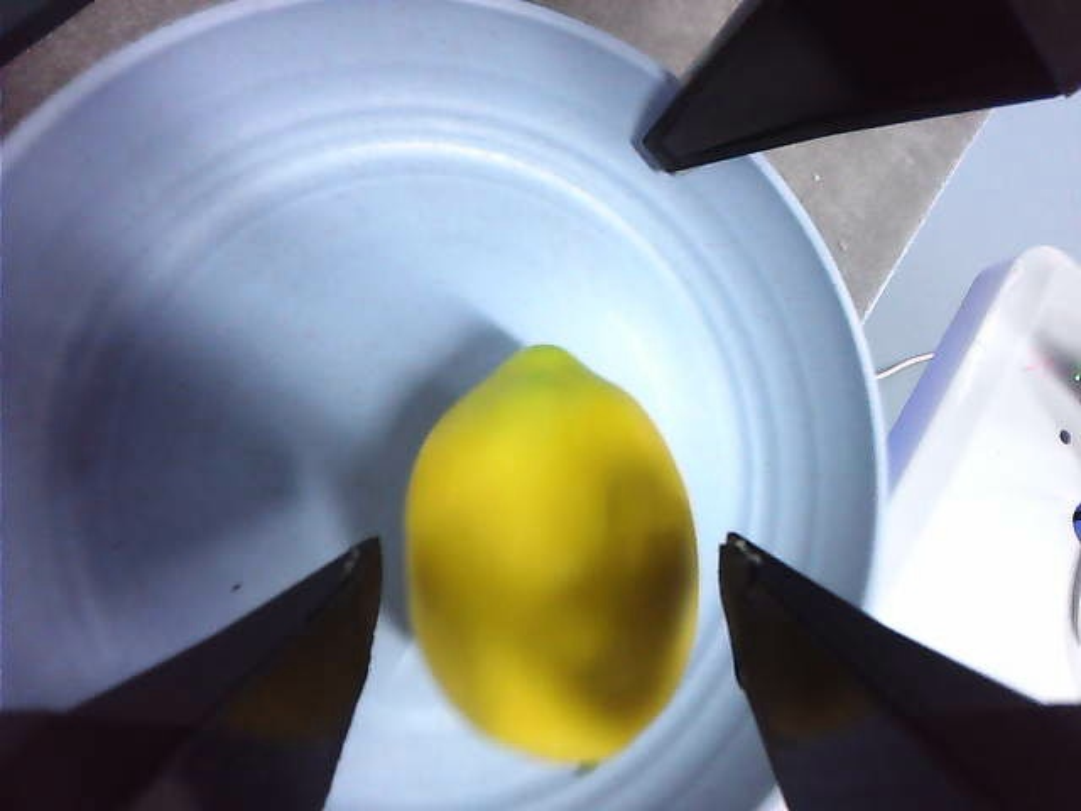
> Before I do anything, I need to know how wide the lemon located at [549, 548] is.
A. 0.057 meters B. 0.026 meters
A
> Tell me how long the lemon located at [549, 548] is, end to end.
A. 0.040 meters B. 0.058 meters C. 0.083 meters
C
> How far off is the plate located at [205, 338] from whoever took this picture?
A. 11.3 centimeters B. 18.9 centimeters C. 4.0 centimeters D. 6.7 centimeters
B
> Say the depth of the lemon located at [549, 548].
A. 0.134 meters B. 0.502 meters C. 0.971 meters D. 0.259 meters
A
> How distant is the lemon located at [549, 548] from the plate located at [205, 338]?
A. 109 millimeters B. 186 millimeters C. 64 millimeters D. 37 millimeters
A
